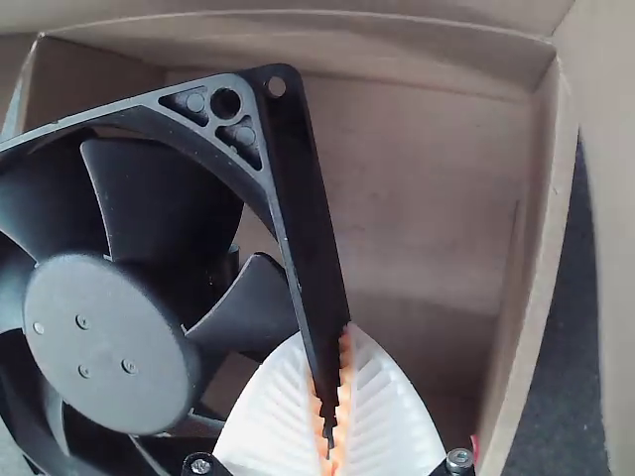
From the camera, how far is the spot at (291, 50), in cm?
Looks like 17.9 centimeters.
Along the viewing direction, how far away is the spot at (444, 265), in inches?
Looks like 8.4 inches.
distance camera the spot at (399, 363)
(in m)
The spot at (399, 363) sits about 0.223 meters away.
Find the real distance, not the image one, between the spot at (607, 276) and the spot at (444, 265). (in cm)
Roughly 7.0 centimeters in a straight line.
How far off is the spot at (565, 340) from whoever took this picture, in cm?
Around 20.3 centimeters.
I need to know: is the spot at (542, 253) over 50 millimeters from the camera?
yep
